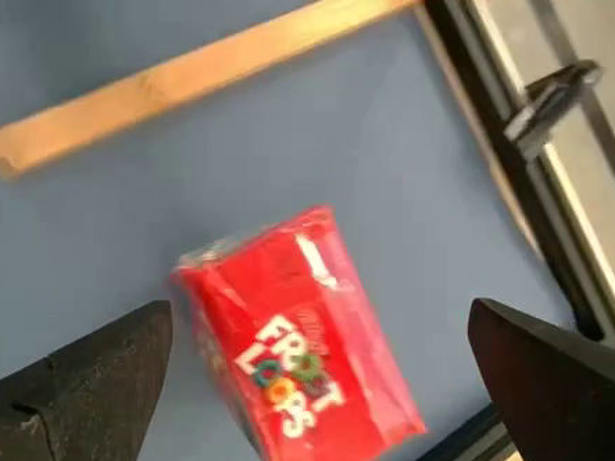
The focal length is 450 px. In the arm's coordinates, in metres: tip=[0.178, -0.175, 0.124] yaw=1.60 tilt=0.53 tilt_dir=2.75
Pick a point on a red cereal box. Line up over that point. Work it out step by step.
Red cereal box: pixel (293, 346)
Going straight down, the gripper lands at: (309, 318)
Error right in the image ≈ -0.004 m
Error up in the image ≈ -0.008 m
Image right, in the arm's axes = (cos(yaw), sin(yaw)) = (cos(1.60), sin(1.60)) = (-0.029, 1.000)
Image up, in the arm's axes = (-sin(yaw), cos(yaw)) = (-1.000, -0.029)
Move = error right × image right + error up × image up = -0.004 × (-0.029, 1.000) + (-0.008) × (-1.000, -0.029) = (0.008, -0.004) m
New position = tip + move = (0.178, -0.175) + (0.008, -0.004) = (0.186, -0.179) m
Length of the move = √(0.008² + (-0.004)²) = 0.009 m
Lined up already (within 0.02 m)? 0.009 < 0.02, so yes
